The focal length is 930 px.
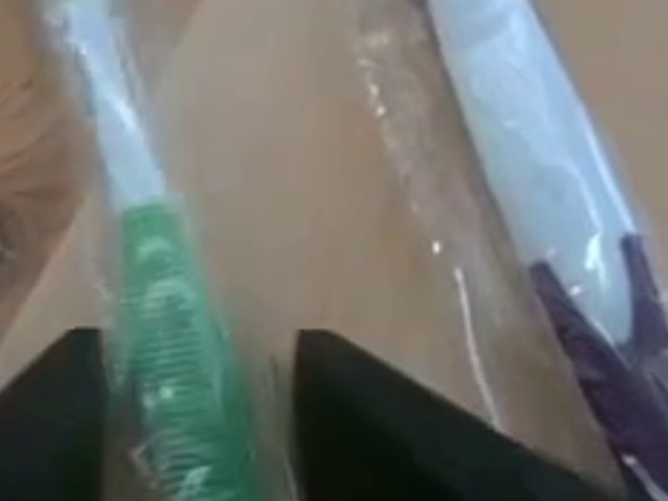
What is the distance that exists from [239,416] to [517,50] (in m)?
0.060

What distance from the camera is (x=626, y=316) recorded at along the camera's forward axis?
0.119 m

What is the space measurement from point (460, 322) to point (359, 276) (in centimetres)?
1.3

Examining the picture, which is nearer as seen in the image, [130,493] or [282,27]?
[130,493]

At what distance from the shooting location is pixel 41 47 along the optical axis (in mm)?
118

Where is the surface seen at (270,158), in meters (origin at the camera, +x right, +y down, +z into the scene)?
(-0.008, -0.012, 0.118)

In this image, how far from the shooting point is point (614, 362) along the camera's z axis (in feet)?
0.384

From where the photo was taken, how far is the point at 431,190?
0.122 metres

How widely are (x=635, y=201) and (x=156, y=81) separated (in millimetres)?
63

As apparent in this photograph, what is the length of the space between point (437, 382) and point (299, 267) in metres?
0.021

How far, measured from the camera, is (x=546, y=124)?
12.5 centimetres

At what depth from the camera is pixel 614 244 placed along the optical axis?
0.123 metres

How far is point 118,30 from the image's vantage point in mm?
120

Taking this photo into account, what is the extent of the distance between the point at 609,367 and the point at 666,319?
1.1 cm

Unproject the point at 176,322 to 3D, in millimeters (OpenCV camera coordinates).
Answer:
(-18, 8, 107)

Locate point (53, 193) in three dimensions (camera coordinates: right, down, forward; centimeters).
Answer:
(-3.5, -0.7, 11.1)

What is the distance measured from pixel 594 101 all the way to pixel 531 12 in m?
0.015

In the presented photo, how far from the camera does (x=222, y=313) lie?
11.1 cm

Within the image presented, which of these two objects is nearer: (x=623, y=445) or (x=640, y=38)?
(x=623, y=445)

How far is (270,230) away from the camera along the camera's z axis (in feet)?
0.377

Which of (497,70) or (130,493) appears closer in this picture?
(130,493)
